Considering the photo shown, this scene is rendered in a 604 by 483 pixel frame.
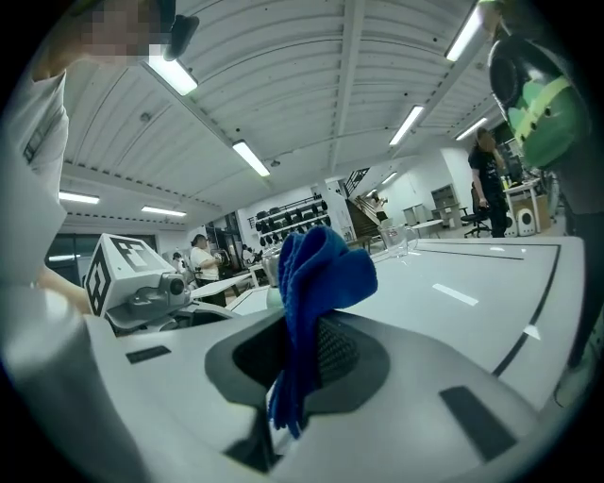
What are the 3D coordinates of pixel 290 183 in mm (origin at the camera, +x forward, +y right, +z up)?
(4041, -366, 1607)

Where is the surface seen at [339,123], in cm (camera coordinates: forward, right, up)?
(199.4, 62.4, 195.3)

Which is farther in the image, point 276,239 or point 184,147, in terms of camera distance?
point 276,239

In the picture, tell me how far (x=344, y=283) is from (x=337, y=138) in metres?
3.084

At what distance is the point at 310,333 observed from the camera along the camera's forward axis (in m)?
0.083

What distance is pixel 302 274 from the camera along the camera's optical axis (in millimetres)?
85

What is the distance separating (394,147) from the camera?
3171 mm

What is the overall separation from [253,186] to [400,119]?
12.820ft

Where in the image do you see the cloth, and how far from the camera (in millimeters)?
[316, 283], 84 millimeters

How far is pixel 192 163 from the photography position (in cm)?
199.0

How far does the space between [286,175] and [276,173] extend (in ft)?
1.214

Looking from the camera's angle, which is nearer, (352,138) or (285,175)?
(352,138)

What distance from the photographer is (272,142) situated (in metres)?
2.301

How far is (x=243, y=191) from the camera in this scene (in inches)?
147.83

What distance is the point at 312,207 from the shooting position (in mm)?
3477

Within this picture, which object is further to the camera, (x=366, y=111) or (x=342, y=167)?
(x=342, y=167)

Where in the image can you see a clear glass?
[395,236]

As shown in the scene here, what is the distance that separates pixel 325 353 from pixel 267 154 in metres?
3.149

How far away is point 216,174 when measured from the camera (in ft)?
8.533
